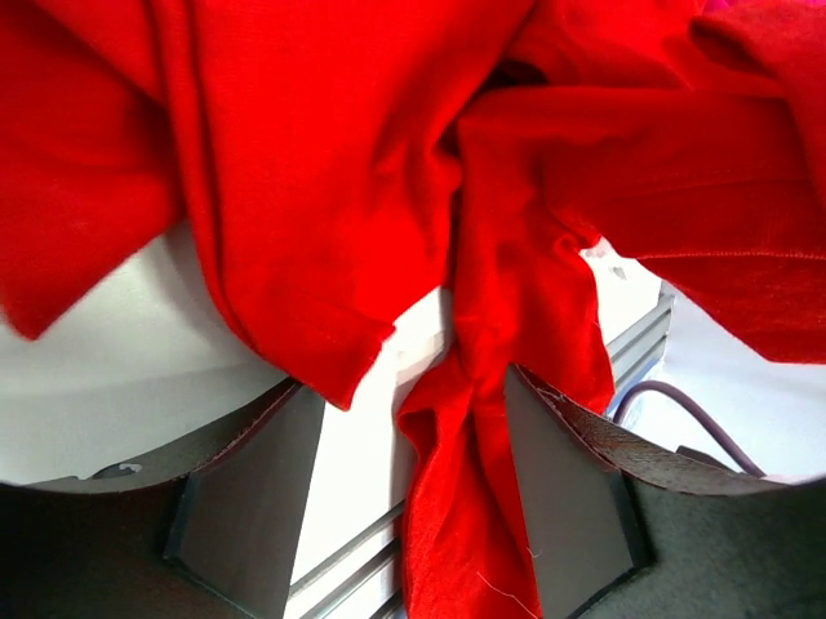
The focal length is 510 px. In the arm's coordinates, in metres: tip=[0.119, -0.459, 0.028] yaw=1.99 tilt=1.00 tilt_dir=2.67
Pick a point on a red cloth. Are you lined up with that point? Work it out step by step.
Red cloth: at (293, 128)
Spot straight below the gripper: (359, 357)
Error right in the picture ~ -0.037 m
Error up in the picture ~ 0.068 m
Picture right, in the arm's axes = (cos(yaw), sin(yaw)) = (cos(1.99), sin(1.99)) = (-0.407, 0.913)
Picture up, in the arm's axes = (-sin(yaw), cos(yaw)) = (-0.913, -0.407)
Move = error right * picture right + error up * picture up = -0.037 * (-0.407, 0.913) + 0.068 * (-0.913, -0.407) = (-0.047, -0.061) m
Goal = tip + move = (0.119, -0.459) + (-0.047, -0.061) = (0.072, -0.520) m
Length of the move = sqrt((-0.047)**2 + (-0.061)**2) = 0.077 m
Lined up (within 0.02 m)? 0.077 >= 0.02, so no
